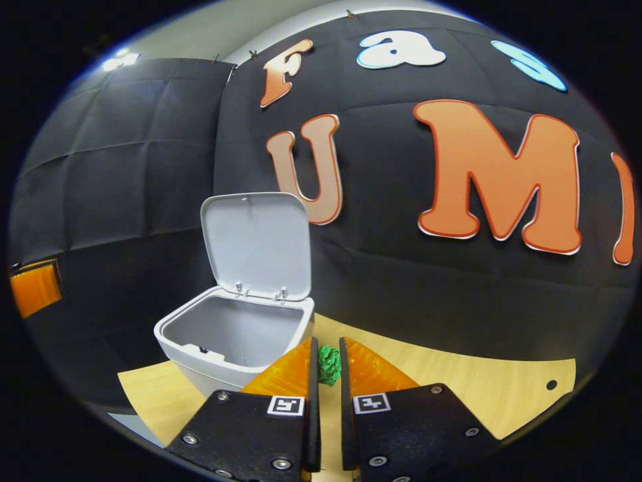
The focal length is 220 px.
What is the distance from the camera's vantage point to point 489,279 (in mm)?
354

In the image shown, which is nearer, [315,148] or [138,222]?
[315,148]

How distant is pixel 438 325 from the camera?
46.4 centimetres

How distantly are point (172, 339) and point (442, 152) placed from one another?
62.0 centimetres

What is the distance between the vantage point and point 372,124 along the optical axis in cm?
42.2

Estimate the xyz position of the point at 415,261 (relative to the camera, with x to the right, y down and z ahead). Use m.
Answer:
(0.221, 0.053, 0.462)

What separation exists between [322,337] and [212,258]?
1.470 ft

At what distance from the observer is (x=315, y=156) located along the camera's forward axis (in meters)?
0.518

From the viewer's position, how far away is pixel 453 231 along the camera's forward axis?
385 millimetres

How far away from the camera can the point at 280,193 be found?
0.316 metres

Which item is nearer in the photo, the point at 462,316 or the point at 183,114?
the point at 462,316

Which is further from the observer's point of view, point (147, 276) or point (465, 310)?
point (147, 276)

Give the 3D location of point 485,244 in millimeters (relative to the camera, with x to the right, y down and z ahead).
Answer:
(339, 4, 347)

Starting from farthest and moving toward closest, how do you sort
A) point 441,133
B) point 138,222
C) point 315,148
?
point 138,222 > point 315,148 > point 441,133

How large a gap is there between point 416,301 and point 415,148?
0.414m

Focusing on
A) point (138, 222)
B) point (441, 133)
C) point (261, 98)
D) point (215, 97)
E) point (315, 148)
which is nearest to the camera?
point (441, 133)

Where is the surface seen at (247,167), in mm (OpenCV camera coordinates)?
(-289, -335, 768)

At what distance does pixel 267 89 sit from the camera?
0.604 metres

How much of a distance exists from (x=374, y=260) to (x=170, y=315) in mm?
471

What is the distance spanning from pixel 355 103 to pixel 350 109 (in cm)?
2.3

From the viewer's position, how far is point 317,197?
0.580 metres

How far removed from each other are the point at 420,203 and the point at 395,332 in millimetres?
427

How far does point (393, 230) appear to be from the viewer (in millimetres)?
475
